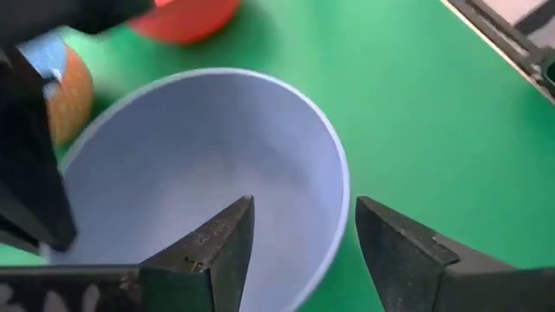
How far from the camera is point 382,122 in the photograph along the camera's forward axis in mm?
212

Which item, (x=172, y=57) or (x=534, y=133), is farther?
(x=172, y=57)

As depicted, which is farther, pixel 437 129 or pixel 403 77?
pixel 403 77

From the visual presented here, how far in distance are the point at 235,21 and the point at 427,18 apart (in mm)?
184

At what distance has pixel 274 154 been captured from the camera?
181mm

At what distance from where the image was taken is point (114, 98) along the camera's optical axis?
28.5 cm

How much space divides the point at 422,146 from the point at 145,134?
183mm

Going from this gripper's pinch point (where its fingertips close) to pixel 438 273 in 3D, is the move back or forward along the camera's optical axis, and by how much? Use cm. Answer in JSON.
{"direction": "back", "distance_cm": 5.1}

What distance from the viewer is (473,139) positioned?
0.628 feet

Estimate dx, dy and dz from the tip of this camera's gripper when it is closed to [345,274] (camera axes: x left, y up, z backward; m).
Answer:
(-0.032, -0.054, -0.068)

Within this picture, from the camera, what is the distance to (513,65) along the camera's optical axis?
20.7 cm

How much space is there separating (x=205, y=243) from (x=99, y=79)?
1.030 feet

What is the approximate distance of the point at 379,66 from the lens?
0.234 meters

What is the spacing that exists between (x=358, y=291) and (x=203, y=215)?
0.111 metres

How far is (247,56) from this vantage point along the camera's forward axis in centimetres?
27.0

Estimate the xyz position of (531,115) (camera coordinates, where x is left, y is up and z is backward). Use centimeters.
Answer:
(-17.1, 2.9, -18.9)

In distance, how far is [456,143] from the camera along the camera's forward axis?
0.193 m

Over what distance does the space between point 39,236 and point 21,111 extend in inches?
2.18

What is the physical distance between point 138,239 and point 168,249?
118 mm

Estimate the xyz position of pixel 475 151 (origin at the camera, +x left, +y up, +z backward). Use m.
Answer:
(-0.132, 0.005, -0.188)

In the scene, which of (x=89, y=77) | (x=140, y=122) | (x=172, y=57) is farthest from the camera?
(x=172, y=57)

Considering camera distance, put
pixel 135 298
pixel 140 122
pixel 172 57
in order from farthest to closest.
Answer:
pixel 172 57, pixel 140 122, pixel 135 298

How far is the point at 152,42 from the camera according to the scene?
0.306 metres

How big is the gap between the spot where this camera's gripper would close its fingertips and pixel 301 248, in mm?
73

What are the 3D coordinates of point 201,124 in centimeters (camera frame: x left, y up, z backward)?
(4.9, 2.2, -17.6)

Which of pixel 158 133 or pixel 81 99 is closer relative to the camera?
pixel 158 133

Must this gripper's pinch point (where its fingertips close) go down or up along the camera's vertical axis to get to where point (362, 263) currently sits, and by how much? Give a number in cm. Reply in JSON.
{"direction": "down", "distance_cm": 4.7}
